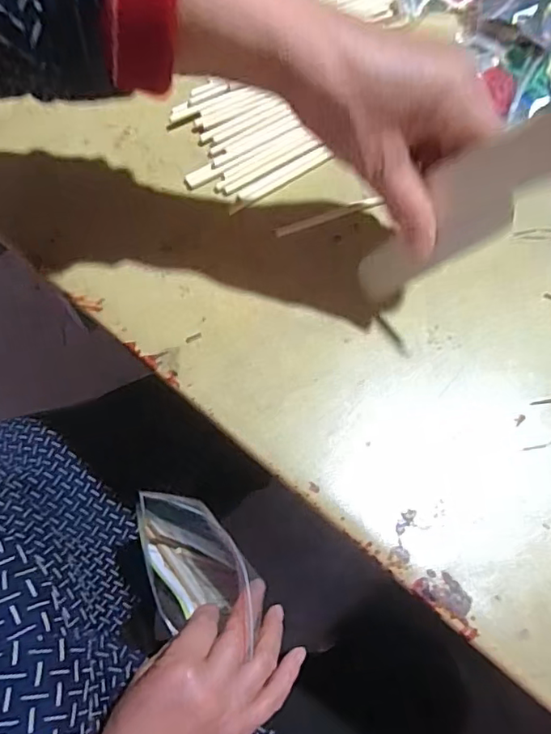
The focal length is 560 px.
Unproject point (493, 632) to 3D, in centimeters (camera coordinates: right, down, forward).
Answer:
(11.9, 14.5, 28.6)

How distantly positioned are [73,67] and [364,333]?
20.6cm

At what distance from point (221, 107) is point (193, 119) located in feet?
0.069

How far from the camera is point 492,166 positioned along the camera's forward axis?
282mm

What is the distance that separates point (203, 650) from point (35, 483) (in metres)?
0.234

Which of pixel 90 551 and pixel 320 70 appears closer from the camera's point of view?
pixel 320 70

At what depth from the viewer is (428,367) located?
0.352 metres

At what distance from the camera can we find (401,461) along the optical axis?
32.7 cm

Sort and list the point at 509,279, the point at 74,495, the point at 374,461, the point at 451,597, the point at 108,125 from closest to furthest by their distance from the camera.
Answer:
1. the point at 451,597
2. the point at 374,461
3. the point at 509,279
4. the point at 108,125
5. the point at 74,495

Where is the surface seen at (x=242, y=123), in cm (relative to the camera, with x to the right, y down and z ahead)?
(-2.3, -16.7, 41.8)

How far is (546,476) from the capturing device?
32.4 cm

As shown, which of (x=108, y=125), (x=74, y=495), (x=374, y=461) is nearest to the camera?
(x=374, y=461)

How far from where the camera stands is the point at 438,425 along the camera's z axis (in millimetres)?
337

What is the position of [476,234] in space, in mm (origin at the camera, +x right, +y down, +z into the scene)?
(104, -67, 301)

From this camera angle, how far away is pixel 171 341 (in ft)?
1.161

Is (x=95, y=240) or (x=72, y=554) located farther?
(x=72, y=554)

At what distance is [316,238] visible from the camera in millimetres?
390

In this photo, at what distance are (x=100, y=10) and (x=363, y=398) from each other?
227 mm

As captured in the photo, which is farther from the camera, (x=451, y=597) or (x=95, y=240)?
(x=95, y=240)

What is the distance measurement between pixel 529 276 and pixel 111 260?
27.5 centimetres

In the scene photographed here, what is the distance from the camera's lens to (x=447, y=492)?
319 millimetres

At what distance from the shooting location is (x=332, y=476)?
0.321 m

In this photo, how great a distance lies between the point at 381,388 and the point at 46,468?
315 mm
